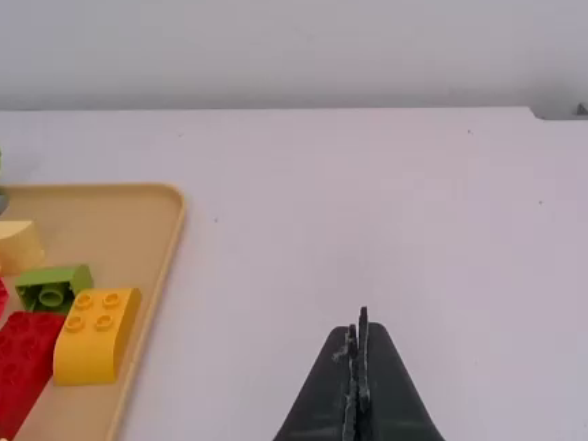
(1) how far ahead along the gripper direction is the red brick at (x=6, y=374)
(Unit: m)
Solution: Approximately 0.125 meters.
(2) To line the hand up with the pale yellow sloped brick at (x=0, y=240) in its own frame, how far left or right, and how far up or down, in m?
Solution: 0.227 meters to the left, 0.125 meters down.
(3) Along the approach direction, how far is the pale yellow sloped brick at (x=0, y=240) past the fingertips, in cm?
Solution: Approximately 21.6 centimeters.
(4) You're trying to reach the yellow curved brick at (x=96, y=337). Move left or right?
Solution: Left.
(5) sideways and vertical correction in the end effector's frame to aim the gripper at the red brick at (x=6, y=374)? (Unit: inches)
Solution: 7.0 inches to the left, 5.7 inches down.
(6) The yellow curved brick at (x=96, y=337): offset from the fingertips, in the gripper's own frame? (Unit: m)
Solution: 0.138 meters to the left, 0.140 meters down, 0.146 meters forward.
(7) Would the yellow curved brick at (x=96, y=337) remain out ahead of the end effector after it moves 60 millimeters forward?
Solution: Yes.
